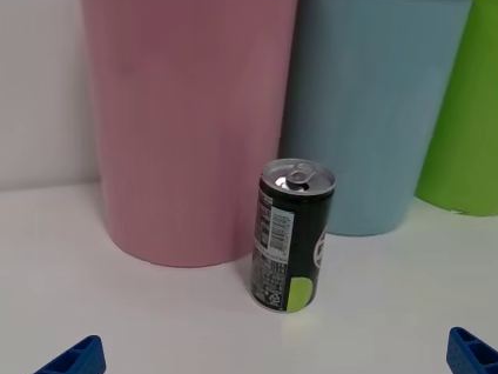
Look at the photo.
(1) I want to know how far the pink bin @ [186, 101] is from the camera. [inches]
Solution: 12.2 in.
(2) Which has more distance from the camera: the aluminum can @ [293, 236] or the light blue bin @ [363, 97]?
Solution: The light blue bin.
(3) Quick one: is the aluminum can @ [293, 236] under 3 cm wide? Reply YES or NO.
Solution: NO.
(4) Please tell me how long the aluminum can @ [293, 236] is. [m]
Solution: 0.113 m.
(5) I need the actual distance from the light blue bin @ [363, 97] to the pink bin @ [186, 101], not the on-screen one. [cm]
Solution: 15.0 cm.
